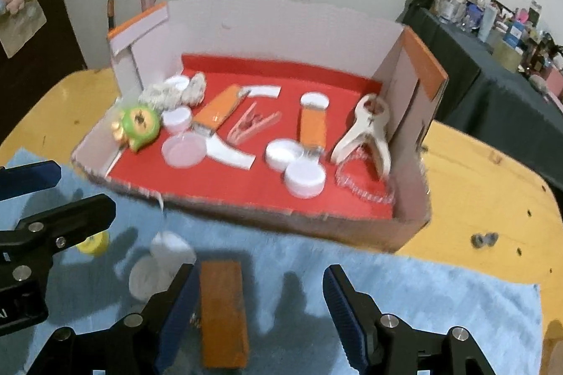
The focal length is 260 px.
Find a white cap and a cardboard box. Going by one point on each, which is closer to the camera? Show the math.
White cap: pixel (304, 176), depth ~ 17.8 cm
Cardboard box: pixel (334, 38), depth ~ 21.8 cm
Comparison: 17.8 < 21.8
Answer: white cap
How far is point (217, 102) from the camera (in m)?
0.23
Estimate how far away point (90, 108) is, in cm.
26.5
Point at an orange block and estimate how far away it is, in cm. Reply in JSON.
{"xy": [225, 345], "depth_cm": 12.5}
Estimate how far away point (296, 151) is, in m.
0.20
